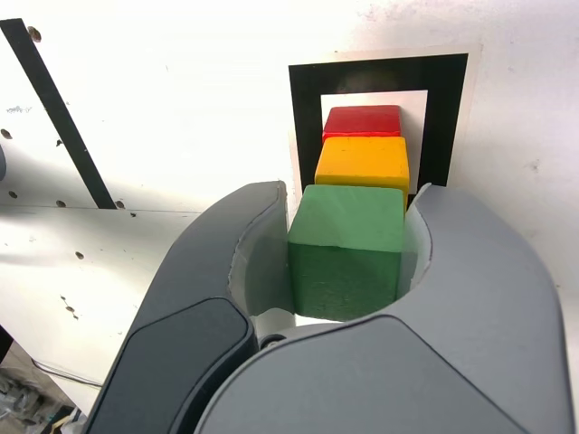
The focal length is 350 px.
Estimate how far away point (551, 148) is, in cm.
20.2
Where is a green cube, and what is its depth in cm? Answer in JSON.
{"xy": [346, 232], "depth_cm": 11.8}
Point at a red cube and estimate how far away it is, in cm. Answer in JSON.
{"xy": [360, 121], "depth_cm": 19.3}
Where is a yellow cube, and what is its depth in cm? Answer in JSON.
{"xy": [365, 162], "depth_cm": 16.0}
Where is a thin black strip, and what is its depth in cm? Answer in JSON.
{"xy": [14, 31], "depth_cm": 23.1}
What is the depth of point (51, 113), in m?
0.26
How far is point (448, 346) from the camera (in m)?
0.06
